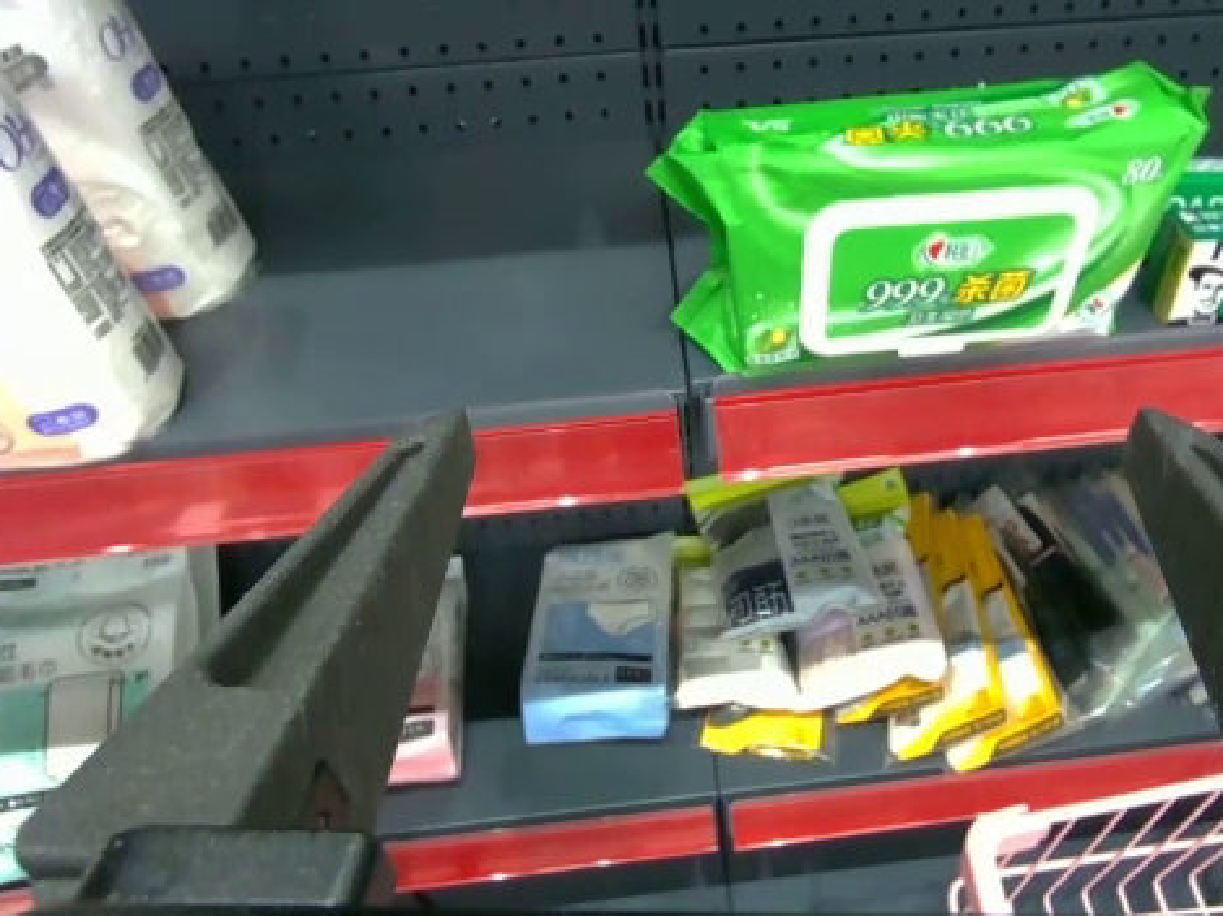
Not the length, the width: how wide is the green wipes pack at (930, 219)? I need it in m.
Looks like 0.107 m.
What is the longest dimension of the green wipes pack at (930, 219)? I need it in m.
It comes to about 0.188 m.
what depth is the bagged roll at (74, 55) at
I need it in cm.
Roughly 35.8 cm.
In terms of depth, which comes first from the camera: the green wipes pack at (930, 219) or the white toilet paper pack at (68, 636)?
It looks like the green wipes pack is nearer.
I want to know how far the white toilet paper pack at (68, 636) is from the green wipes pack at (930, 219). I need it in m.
About 0.742 m apart.
